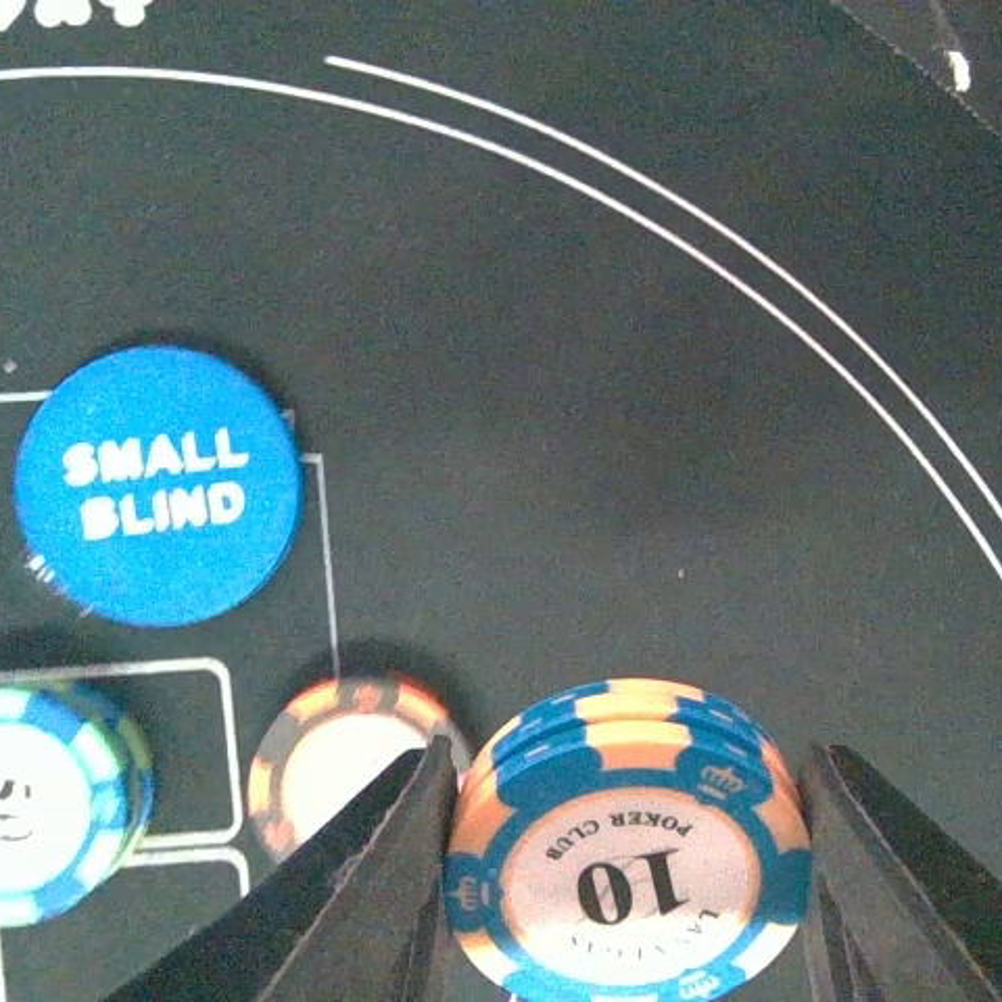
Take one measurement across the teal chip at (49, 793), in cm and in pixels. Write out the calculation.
Real size ~ 3.9 cm
Opposite edges: (49, 685), (49, 917)
Size in the image = 917 - 685 = 232 px
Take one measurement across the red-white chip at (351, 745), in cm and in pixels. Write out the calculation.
Real size ~ 3.8 cm
Opposite edges: (249, 796), (440, 702)
Size in the image = sqrt((440 - 249)**2 + (796 - 702)**2) = 213 px
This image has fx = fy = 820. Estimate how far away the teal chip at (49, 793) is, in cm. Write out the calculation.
Distance = focal length * real size / size in the image = 820 * 3.9 / 232 = 13.8 cm
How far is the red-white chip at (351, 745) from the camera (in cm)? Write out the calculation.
Distance = focal length * real size / size in the image = 820 * 3.8 / 213 = 14.6 cm
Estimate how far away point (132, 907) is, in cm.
14.8
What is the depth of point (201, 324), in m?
0.143
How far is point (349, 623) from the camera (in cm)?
14.8
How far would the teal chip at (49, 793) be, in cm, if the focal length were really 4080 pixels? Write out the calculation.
Distance = focal length * real size / size in the image = 4080 * 3.9 / 232 = 68.6 cm
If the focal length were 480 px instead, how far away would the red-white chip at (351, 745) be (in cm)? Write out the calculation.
Distance = focal length * real size / size in the image = 480 * 3.8 / 213 = 8.6 cm
